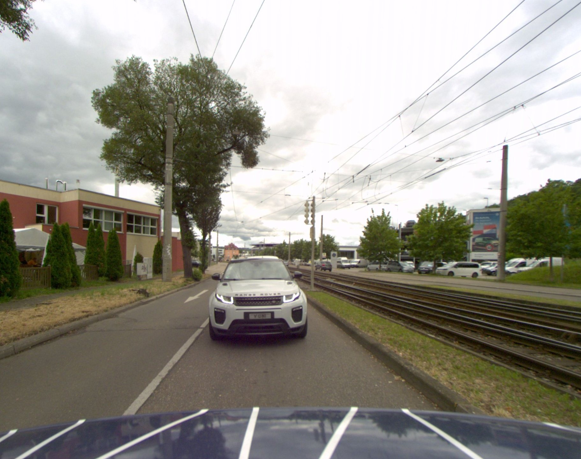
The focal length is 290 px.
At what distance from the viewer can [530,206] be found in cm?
2612

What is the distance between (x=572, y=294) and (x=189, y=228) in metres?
23.9

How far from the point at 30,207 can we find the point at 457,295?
95.2 ft

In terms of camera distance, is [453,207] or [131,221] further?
[453,207]

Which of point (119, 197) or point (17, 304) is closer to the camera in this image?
point (17, 304)

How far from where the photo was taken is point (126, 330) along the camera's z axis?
6571 millimetres

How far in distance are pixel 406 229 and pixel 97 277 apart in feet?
193

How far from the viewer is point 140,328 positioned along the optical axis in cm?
681

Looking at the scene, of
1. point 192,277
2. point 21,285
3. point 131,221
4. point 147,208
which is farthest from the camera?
point 131,221

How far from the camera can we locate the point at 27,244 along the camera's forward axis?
45.2 ft

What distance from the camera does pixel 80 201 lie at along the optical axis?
2177 cm

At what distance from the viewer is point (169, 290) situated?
46.1 ft

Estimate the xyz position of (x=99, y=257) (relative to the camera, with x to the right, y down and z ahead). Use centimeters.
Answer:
(-1099, 156, 1538)

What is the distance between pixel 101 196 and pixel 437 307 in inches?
999

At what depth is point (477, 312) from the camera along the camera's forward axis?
10.0 metres

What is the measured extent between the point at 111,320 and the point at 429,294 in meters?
14.1

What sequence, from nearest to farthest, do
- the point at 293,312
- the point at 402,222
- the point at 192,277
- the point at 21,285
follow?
the point at 293,312 → the point at 21,285 → the point at 192,277 → the point at 402,222

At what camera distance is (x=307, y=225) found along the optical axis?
1441cm

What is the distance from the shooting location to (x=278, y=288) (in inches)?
226

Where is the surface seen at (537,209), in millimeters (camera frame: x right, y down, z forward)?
(18748, -1279, 25104)

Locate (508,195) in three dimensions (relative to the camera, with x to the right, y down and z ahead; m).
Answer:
(17.45, -2.52, 26.46)

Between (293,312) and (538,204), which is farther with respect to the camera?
(538,204)

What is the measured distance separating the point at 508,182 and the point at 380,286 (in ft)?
50.8
